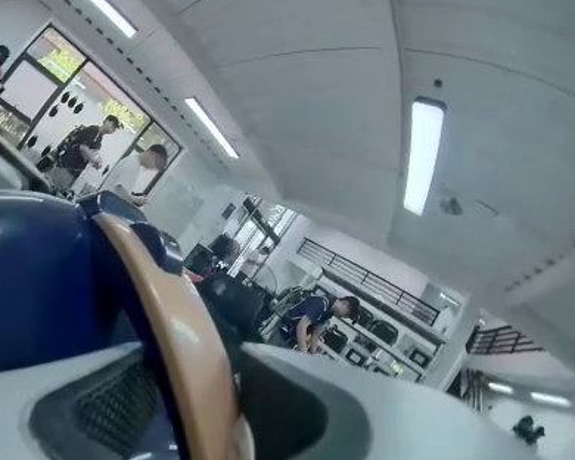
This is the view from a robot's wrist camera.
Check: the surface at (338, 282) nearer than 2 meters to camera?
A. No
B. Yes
A. No
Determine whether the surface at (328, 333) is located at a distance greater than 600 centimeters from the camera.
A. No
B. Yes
A. No
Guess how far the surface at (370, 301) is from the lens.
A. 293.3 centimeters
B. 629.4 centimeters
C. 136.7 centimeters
A. 293.3 centimeters
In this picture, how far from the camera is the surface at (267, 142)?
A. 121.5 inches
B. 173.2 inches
A. 121.5 inches
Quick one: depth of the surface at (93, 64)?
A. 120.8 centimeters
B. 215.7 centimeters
B. 215.7 centimeters
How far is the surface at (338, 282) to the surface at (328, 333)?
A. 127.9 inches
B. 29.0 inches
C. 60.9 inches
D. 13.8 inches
B. 29.0 inches
